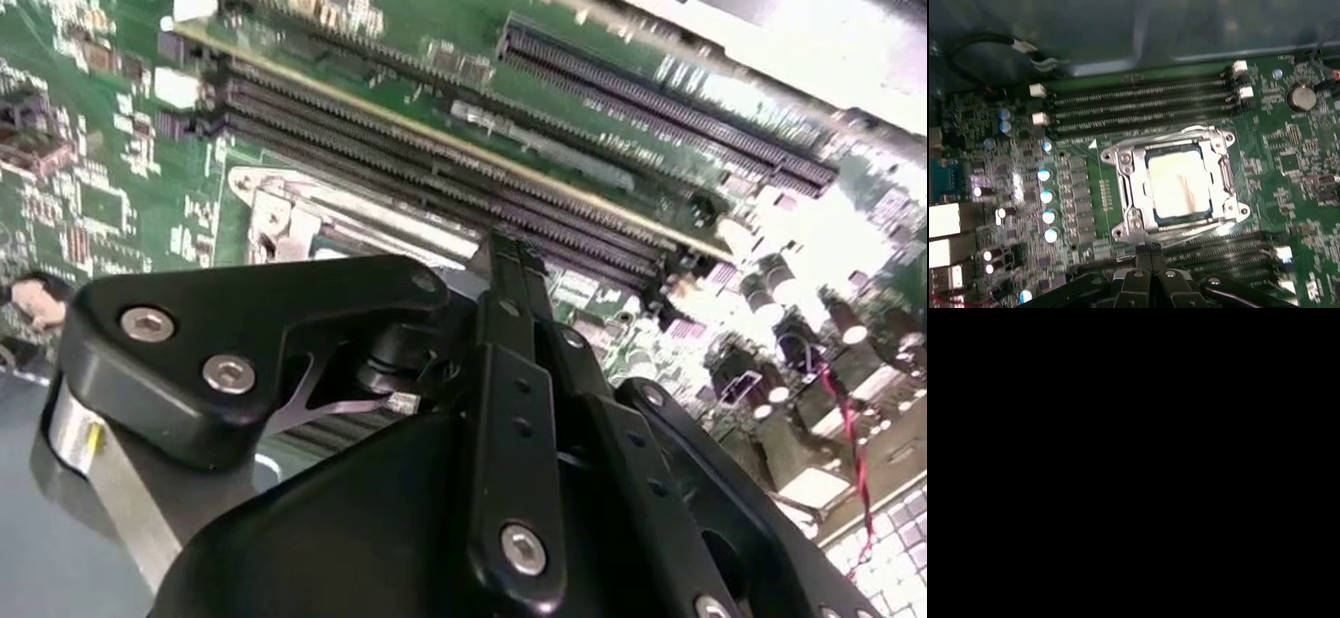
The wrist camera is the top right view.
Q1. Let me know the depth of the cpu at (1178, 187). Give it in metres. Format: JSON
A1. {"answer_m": 0.180}

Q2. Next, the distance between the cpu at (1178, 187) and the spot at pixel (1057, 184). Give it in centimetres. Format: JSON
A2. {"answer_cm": 8.6}

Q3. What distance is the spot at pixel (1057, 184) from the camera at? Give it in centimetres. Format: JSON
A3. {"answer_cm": 18.1}

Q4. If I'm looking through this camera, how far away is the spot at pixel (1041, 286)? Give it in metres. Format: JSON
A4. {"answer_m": 0.171}

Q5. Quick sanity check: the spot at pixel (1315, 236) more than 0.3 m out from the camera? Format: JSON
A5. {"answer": false}

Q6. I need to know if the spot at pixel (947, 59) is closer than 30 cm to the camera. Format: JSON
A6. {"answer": true}

